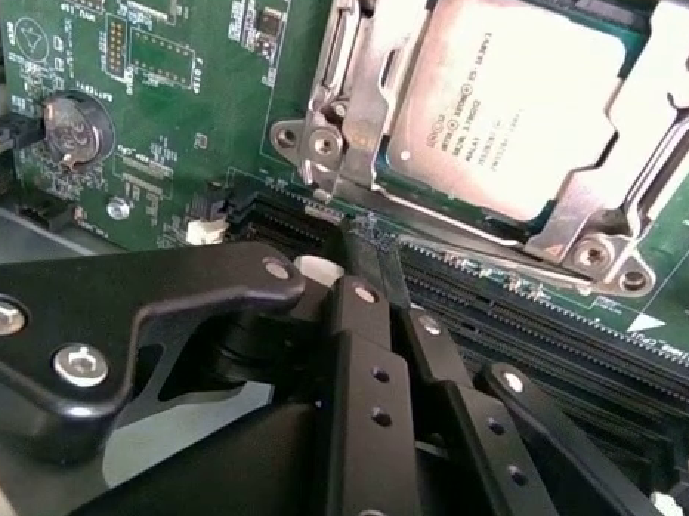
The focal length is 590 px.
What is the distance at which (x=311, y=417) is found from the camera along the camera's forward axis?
0.282 feet

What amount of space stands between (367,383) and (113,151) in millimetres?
131

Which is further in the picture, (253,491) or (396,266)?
(396,266)

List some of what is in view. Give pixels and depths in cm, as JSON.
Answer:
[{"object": "cpu cover", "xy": [592, 232], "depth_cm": 13.8}, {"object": "coin battery", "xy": [74, 127], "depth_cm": 17.4}]

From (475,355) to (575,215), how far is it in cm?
5.2

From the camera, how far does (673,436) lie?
0.156 m

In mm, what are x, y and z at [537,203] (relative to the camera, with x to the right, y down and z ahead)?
(44, -12, 135)

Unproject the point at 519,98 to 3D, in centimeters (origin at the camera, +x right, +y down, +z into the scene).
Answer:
(3.6, -3.3, 12.6)

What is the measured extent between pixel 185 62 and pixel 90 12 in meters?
0.031

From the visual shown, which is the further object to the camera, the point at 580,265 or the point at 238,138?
the point at 238,138

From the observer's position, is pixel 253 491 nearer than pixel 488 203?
Yes

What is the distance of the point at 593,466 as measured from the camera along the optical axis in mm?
100

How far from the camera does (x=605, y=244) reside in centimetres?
13.6

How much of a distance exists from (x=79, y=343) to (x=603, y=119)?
0.108 metres

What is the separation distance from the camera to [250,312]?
0.341ft

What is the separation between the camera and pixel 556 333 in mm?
156

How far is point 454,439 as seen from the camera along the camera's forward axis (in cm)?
9.2

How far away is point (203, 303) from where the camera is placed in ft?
0.310
